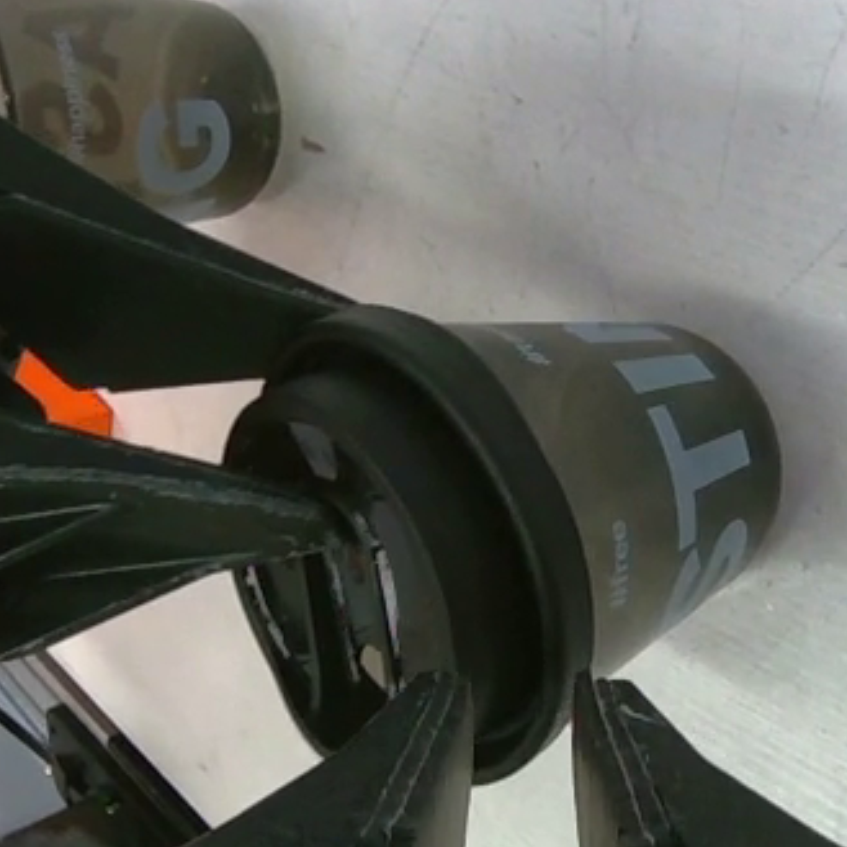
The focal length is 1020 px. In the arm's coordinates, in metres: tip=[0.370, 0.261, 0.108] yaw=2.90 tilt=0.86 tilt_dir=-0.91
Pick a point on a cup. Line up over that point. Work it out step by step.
Cup: pixel (150, 88)
Where the gripper would land: (572, 617)
Error right in the picture ≈ -0.191 m
Error up in the picture ≈ 0.081 m
Picture right, in the arm's axes = (cos(yaw), sin(yaw)) = (cos(2.90), sin(2.90)) = (-0.971, 0.239)
Picture up, in the arm's axes = (-sin(yaw), cos(yaw)) = (-0.239, -0.971)
Move = error right × picture right + error up × picture up = -0.191 × (-0.971, 0.239) + 0.081 × (-0.239, -0.971) = (0.166, -0.124) m
Goal = tip + move = (0.370, 0.261) + (0.166, -0.124) = (0.536, 0.137) m
Distance to move = √(0.166² + (-0.124)²) = 0.207 m
Lined up before the move (within 0.02 m)? 0.207 ≥ 0.02, so no
